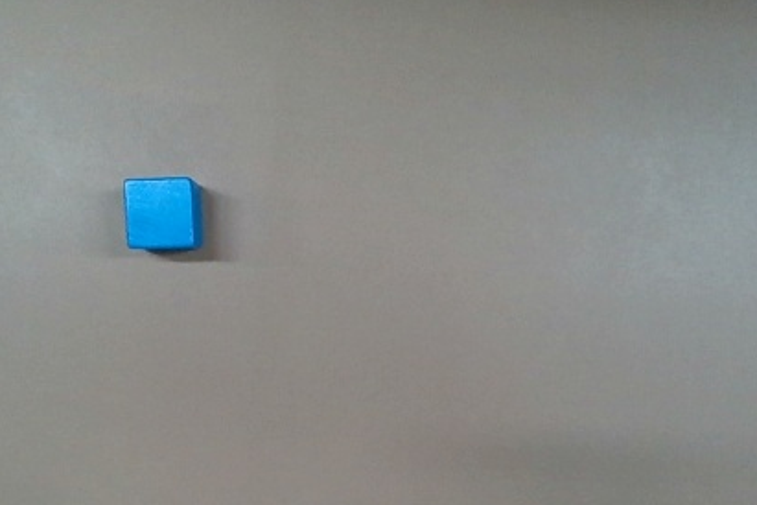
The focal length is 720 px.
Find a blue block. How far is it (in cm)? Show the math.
Pixel: (163, 209)
Edge pixels: (126, 213), (201, 213)
Size in pixels = 201 - 126 = 75 px
Actual size ~ 5.4 cm
Distance = focal length * actual size / size in pixels = 720 * 5.4 / 75 = 51.8 cm
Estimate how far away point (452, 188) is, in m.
0.55
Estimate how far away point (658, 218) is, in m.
0.55
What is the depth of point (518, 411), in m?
0.58
